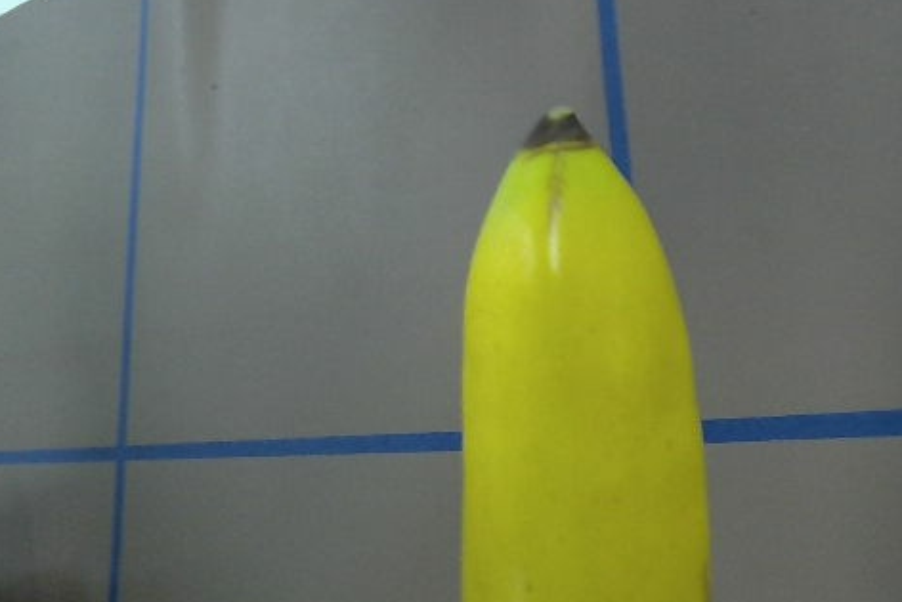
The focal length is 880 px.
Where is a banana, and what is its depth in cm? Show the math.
Position in the image: (581, 442)
Endpoints: (463, 391), (694, 391)
Span in the image = 694 − 463 = 231 px
Actual span ≈ 3.8 cm
Distance = focal length × actual span / span in the image = 880 × 3.8 / 231 = 14.5 cm
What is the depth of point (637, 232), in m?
0.145
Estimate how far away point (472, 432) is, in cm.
14.5
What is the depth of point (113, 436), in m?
0.614
